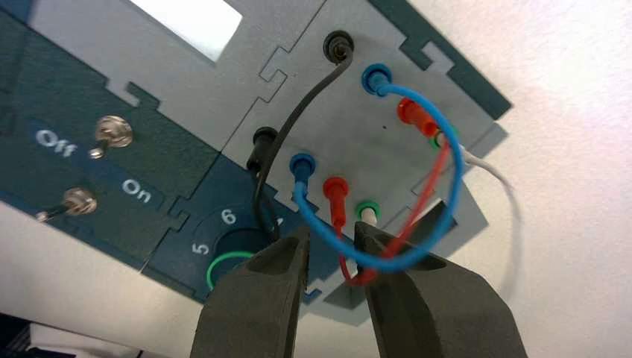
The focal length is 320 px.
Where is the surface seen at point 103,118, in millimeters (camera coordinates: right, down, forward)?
(-106, -30, 158)

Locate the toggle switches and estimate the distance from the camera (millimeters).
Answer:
(113, 133), 158 millimeters

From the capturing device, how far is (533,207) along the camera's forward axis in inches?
10.96

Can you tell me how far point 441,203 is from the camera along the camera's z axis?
0.592ft

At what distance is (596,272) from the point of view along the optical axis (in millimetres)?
314

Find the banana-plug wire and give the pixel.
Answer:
[426,190]

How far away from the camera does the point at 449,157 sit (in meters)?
0.164

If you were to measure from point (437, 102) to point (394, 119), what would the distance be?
2.1 cm

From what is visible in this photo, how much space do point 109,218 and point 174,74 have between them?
10.0cm

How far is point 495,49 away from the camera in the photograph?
0.217 metres

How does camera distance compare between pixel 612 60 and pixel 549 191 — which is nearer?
pixel 612 60

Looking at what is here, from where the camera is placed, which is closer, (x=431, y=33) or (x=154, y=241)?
(x=431, y=33)

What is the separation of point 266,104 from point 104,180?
10.3 cm

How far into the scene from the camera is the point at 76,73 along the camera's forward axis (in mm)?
148

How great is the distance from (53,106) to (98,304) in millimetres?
283

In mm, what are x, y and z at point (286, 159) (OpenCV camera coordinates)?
(-15, -9, 167)

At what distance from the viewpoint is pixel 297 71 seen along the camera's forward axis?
5.74 inches

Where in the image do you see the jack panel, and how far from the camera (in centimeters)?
[358,127], 15.7 centimeters

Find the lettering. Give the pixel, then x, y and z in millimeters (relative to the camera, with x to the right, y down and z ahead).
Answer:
(56, 144), at (-136, -18, 165)

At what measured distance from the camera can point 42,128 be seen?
16.1cm

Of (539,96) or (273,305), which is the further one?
(539,96)
